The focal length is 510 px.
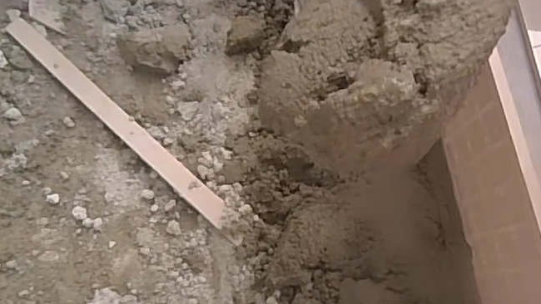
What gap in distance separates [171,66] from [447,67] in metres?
0.320

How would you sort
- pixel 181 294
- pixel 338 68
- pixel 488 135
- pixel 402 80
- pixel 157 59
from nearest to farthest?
pixel 402 80 < pixel 338 68 < pixel 488 135 < pixel 181 294 < pixel 157 59

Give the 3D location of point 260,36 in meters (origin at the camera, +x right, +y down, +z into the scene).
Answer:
(-0.009, -0.103, 0.451)

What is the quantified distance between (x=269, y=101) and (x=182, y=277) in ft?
0.793

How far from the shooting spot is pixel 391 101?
184 millimetres

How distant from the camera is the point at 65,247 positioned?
0.416 meters

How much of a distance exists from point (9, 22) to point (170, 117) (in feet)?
0.573

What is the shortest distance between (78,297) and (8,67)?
0.216 metres

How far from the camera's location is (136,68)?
468 mm

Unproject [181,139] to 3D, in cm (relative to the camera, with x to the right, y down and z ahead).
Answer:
(-8.0, -1.1, 45.3)

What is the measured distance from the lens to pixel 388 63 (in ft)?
0.636

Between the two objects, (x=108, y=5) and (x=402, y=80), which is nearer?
(x=402, y=80)

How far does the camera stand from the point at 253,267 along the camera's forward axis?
16.05 inches

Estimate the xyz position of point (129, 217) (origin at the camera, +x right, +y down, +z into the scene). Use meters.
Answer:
(-0.120, 0.055, 0.432)

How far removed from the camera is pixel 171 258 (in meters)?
0.424

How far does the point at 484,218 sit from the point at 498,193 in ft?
0.090

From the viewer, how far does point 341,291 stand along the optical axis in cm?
39.7

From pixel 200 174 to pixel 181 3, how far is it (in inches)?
6.64

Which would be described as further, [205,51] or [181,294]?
[205,51]

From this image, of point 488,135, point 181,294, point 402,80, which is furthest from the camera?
point 181,294

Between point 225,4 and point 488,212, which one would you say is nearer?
point 488,212

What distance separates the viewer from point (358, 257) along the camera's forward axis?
0.401 m

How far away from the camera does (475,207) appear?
344mm
